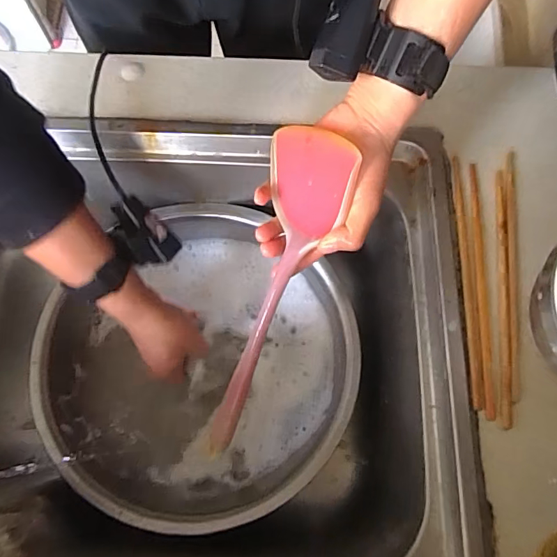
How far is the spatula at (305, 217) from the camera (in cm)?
39.8
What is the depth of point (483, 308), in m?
0.399
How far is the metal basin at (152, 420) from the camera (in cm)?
51.1
